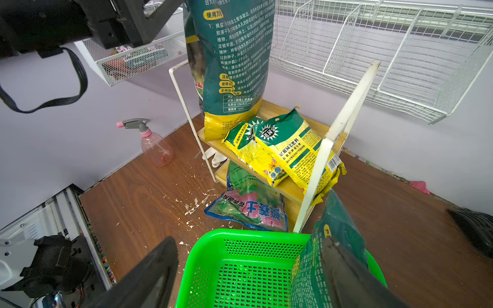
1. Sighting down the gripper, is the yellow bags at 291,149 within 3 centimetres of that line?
No
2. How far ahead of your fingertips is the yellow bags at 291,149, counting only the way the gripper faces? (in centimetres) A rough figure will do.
20
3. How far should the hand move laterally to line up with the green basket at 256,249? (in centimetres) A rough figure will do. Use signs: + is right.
2
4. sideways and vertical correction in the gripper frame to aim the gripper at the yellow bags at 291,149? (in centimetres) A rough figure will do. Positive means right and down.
7, 4
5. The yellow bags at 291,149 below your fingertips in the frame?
No
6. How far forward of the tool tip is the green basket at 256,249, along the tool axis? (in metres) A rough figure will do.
0.20
